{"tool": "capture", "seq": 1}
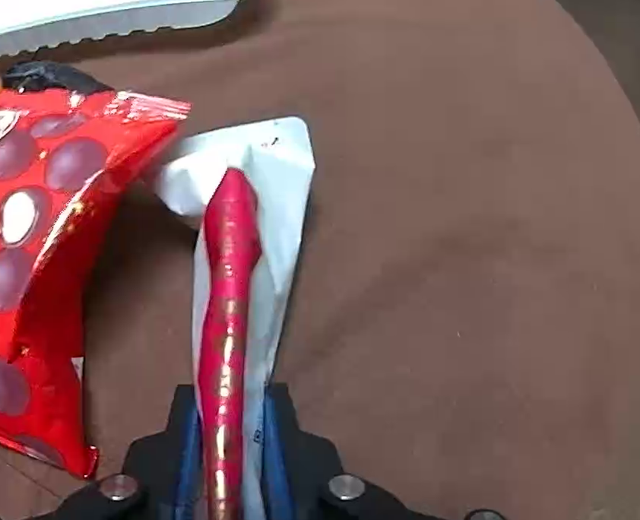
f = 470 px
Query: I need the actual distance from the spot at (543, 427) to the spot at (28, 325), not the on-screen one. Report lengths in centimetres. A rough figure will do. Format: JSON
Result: {"value_cm": 14}
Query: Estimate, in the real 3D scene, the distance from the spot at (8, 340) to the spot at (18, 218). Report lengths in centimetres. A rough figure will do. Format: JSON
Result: {"value_cm": 3}
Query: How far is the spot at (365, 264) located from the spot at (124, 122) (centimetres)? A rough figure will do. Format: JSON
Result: {"value_cm": 8}
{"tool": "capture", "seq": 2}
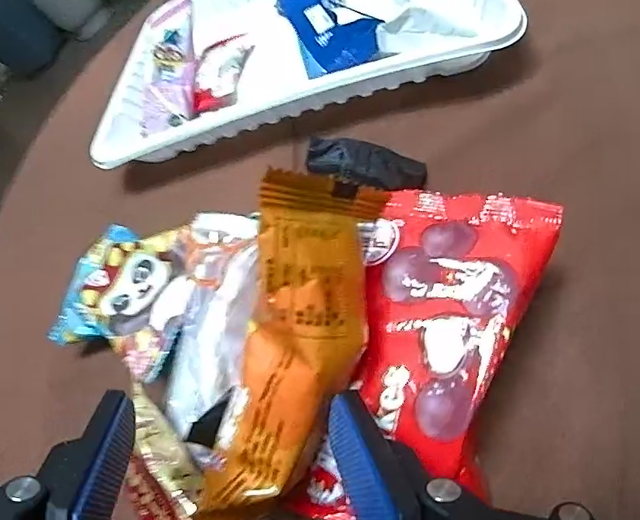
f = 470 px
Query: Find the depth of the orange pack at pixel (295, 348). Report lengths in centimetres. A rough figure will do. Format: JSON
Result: {"value_cm": 12}
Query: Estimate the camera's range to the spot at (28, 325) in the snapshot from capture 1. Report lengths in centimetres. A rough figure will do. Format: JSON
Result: {"value_cm": 10}
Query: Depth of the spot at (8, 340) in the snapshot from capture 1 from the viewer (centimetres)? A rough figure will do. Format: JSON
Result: {"value_cm": 9}
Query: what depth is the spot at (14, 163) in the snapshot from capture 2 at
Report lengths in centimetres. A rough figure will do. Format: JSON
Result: {"value_cm": 164}
